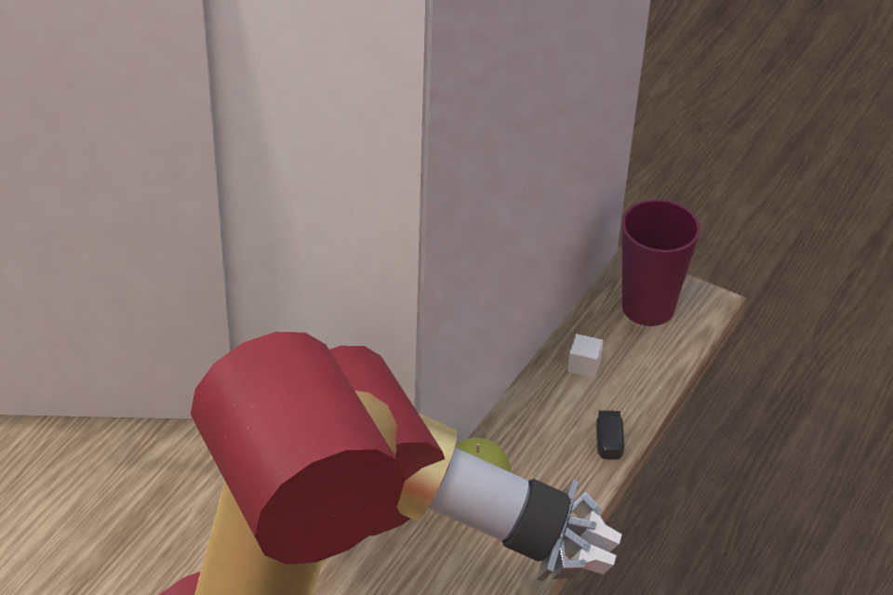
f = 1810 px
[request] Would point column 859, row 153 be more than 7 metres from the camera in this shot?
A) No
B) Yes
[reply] A
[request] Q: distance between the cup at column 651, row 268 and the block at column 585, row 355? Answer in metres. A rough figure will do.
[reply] 0.1 metres
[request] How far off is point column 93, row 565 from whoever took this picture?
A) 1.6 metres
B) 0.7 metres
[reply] A
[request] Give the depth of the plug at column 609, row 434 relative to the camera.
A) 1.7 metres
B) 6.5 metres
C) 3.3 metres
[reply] A
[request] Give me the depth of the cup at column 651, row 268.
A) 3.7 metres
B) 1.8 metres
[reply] B
